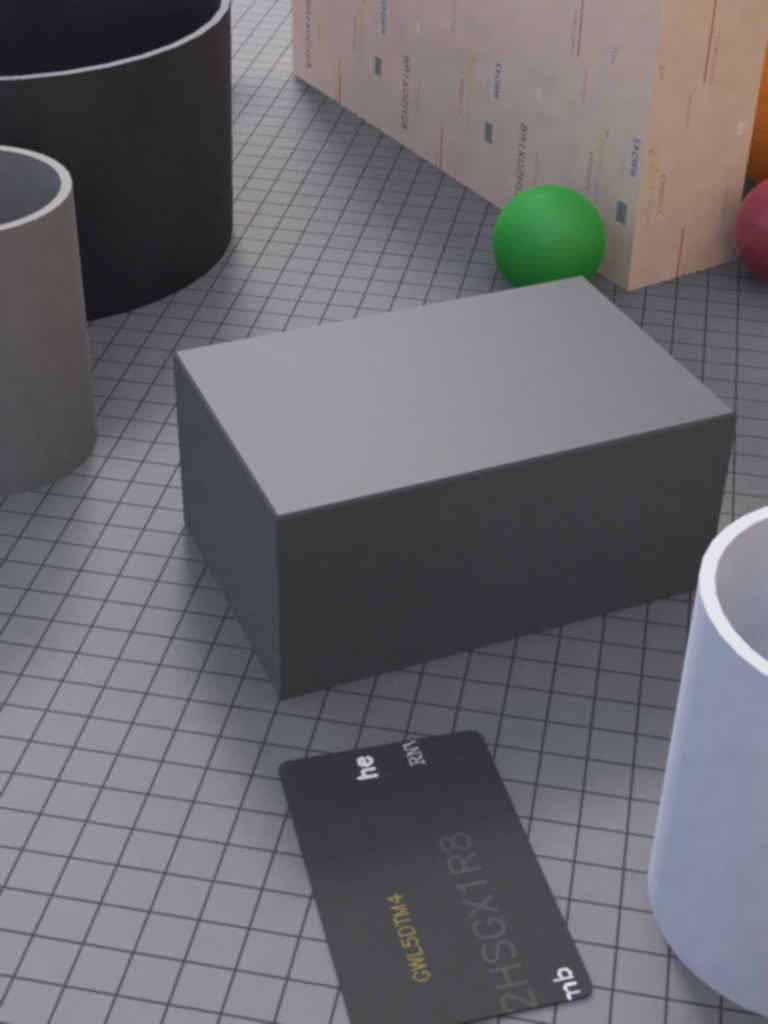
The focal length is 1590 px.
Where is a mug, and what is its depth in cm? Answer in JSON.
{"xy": [41, 327], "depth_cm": 47.2}
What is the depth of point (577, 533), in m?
0.430
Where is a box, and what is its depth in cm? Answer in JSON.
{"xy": [445, 478], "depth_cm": 40.1}
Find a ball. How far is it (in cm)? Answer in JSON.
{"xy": [548, 237], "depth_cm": 57.9}
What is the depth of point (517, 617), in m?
0.439
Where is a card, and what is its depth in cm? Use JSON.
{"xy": [429, 884], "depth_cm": 37.1}
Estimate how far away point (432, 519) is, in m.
0.406
